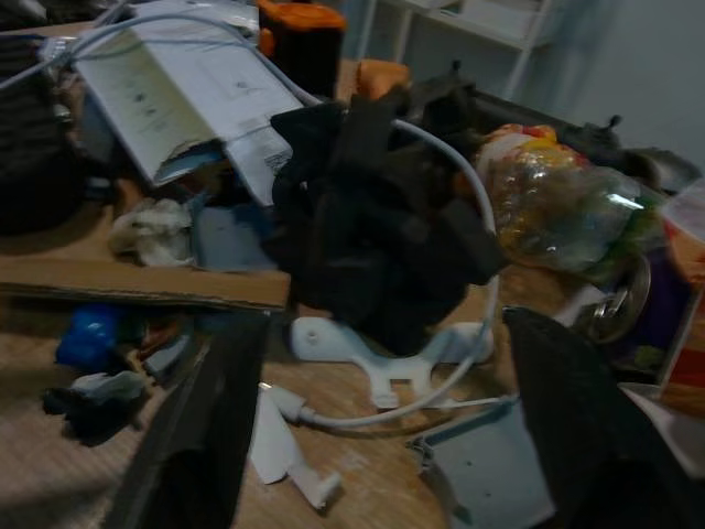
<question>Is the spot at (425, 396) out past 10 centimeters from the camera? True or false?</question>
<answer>true</answer>
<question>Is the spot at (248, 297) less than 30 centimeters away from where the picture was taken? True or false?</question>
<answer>true</answer>
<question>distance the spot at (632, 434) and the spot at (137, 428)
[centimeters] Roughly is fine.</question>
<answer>~19 centimeters</answer>
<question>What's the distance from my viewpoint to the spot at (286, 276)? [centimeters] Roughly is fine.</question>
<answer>~24 centimeters</answer>
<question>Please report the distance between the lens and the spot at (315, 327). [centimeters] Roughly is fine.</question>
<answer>~24 centimeters</answer>
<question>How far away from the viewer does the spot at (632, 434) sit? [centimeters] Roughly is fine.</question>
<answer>~7 centimeters</answer>
